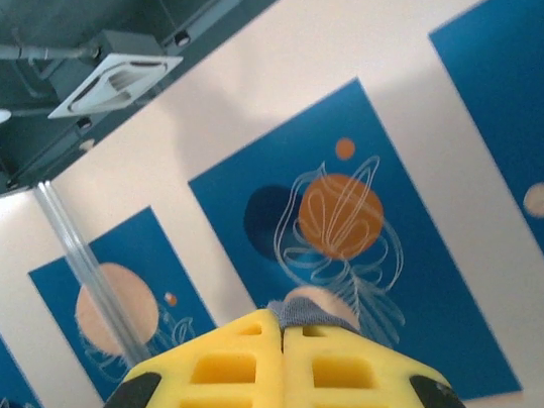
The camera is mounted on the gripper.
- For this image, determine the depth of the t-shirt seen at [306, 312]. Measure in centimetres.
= 8.8
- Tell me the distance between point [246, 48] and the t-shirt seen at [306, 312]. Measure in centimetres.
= 70.0
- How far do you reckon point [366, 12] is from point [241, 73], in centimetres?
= 24.5
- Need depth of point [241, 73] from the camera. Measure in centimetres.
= 73.2
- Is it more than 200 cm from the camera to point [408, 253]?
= no
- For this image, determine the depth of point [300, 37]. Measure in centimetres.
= 67.2
